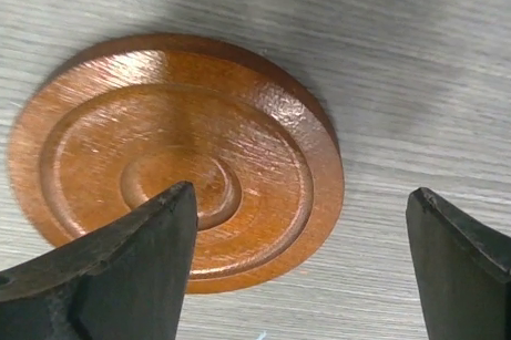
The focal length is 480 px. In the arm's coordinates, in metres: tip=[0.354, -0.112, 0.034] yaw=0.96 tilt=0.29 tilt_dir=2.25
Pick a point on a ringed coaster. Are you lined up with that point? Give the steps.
Ringed coaster: pixel (167, 109)
Where the gripper would land: (297, 169)
Error right in the picture ≈ -0.038 m
Error up in the picture ≈ 0.026 m
Picture right, in the arm's axes = (cos(yaw), sin(yaw)) = (cos(0.96), sin(0.96)) = (0.574, 0.819)
Picture up, in the arm's axes = (-sin(yaw), cos(yaw)) = (-0.819, 0.574)
Move = error right × picture right + error up × picture up = -0.038 × (0.574, 0.819) + 0.026 × (-0.819, 0.574) = (-0.043, -0.016) m
Target = tip + move = (0.354, -0.112) + (-0.043, -0.016) = (0.311, -0.128) m
Distance to move = √((-0.043)² + (-0.016)²) = 0.046 m
Lined up (within 0.02 m)? 0.046 ≥ 0.02, so no
